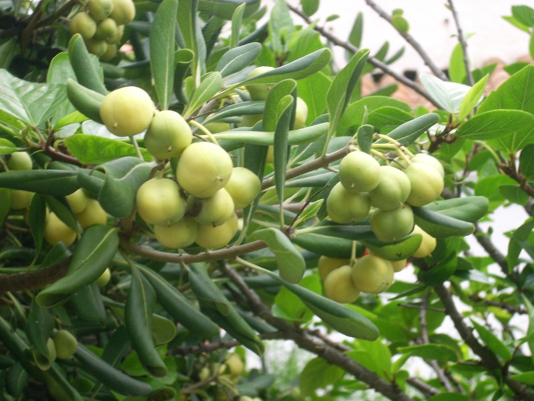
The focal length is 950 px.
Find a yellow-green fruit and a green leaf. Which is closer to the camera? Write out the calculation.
Yellow-green fruit: at (203, 169), depth ≈ 21.4 cm
Green leaf: at (143, 323), depth ≈ 26.9 cm
Depths: 21.4 < 26.9
Answer: yellow-green fruit
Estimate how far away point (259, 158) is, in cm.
25.4
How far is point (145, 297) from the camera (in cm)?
27.6
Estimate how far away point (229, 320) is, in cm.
28.8
